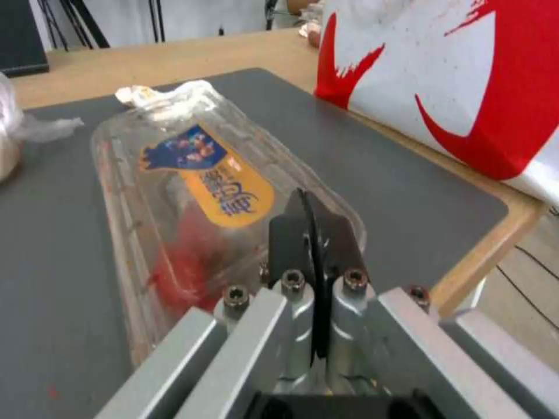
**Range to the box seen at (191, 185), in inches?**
8.8

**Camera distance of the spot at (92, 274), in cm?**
17.0

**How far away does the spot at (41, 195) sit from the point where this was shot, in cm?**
22.0

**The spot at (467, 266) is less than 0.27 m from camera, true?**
Yes

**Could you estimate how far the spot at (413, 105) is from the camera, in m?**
0.264

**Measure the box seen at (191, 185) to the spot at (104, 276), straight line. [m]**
0.079

